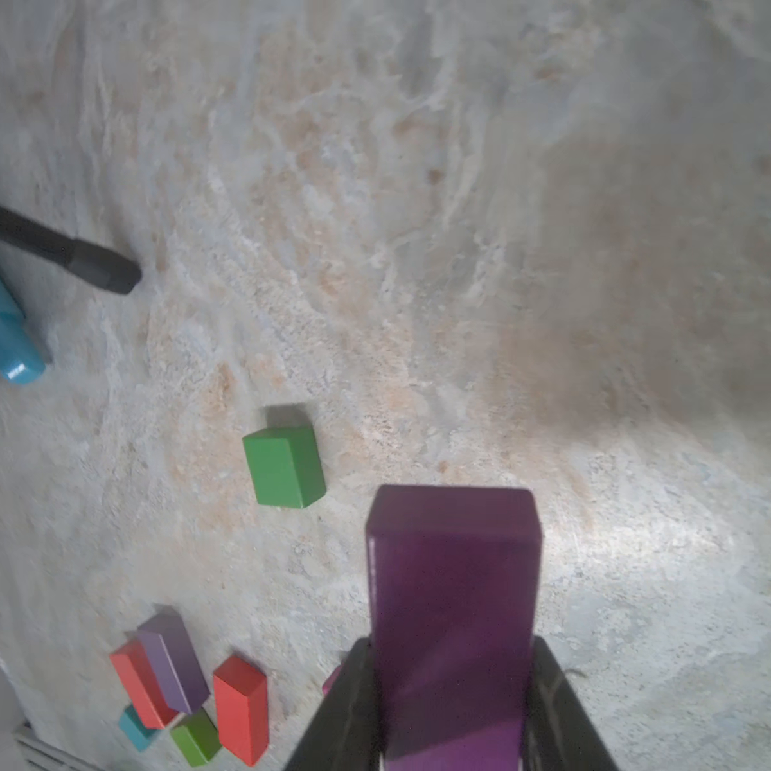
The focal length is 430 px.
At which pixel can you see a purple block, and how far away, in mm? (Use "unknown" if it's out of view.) x=453, y=566, 75 mm
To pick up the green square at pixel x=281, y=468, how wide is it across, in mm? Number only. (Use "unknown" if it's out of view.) 34
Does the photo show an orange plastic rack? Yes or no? no
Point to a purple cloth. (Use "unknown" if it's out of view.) unknown
